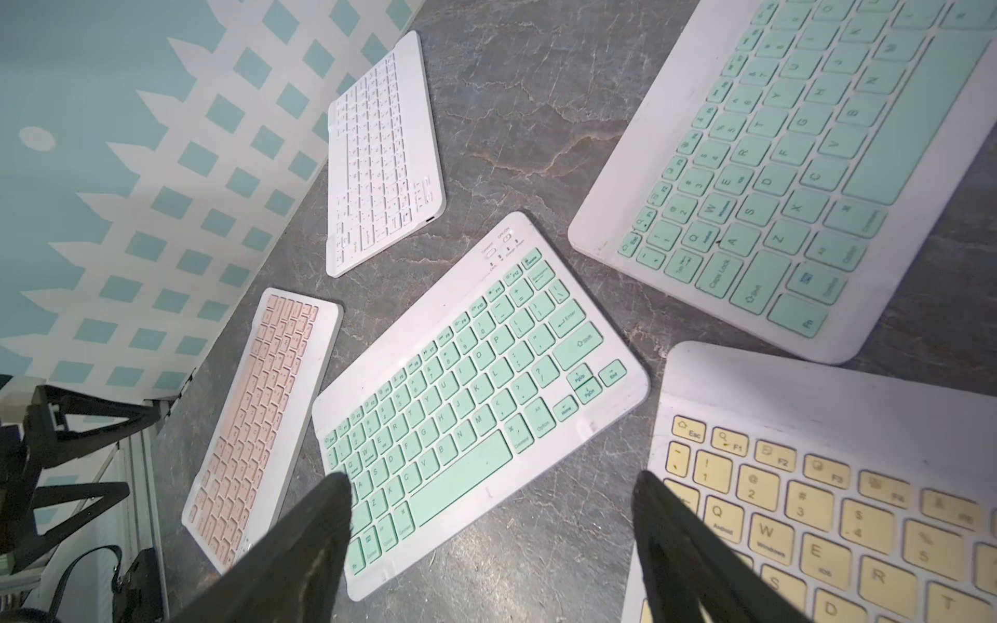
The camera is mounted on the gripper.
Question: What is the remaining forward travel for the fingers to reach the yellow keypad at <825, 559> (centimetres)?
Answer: 2.1

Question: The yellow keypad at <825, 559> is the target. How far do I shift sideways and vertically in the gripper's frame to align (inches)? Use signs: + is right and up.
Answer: (5.3, -2.4)

